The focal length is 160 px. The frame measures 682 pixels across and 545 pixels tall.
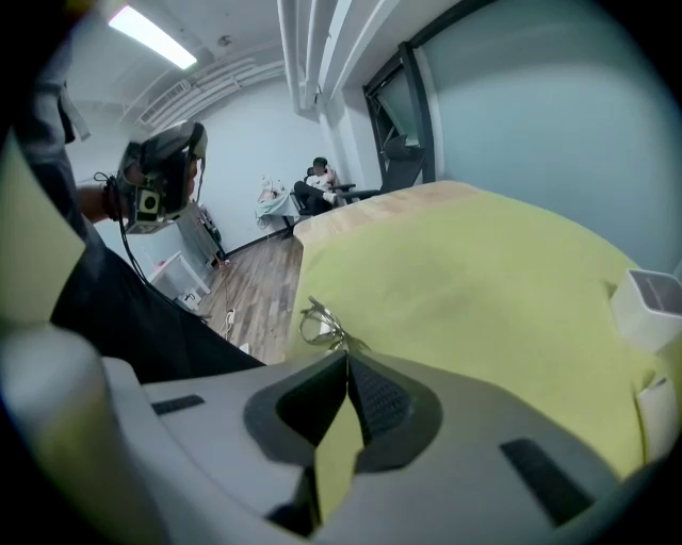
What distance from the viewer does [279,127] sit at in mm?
1890

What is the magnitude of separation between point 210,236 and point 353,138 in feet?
9.187

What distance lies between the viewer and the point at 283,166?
88.15 inches

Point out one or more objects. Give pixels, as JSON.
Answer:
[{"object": "glasses", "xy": [321, 325]}]

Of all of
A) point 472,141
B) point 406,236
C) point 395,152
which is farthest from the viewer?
point 395,152

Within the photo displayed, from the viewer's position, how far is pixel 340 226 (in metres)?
0.462

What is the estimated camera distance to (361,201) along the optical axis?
2.025 feet

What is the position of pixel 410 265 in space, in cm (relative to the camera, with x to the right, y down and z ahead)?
(10.4, -0.7, 25.3)

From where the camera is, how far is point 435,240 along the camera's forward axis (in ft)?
0.958

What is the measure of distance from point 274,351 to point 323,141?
2.880 m

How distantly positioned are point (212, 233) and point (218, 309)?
1706 millimetres

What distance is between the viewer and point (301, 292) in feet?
0.882

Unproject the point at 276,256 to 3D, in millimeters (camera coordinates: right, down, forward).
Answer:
(-1020, -199, 2197)

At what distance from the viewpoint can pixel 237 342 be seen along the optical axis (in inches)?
43.70

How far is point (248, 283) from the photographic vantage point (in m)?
1.789

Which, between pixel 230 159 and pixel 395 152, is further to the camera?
pixel 230 159

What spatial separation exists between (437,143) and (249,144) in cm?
263.2

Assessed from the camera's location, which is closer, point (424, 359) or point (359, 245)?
point (424, 359)
